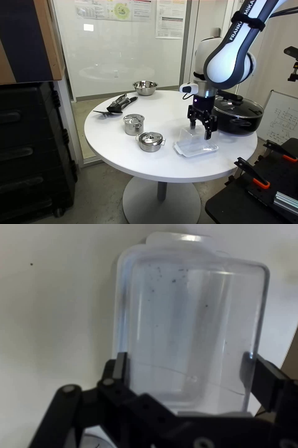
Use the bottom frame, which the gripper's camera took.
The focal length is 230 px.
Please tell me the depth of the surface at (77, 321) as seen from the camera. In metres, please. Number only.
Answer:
0.215
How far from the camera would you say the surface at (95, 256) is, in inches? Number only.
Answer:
7.8
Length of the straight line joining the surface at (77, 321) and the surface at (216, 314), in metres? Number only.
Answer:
0.129
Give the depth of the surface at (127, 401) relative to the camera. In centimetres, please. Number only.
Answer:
9.7
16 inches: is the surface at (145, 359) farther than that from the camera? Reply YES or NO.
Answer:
NO.
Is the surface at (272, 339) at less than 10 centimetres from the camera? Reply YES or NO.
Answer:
NO.
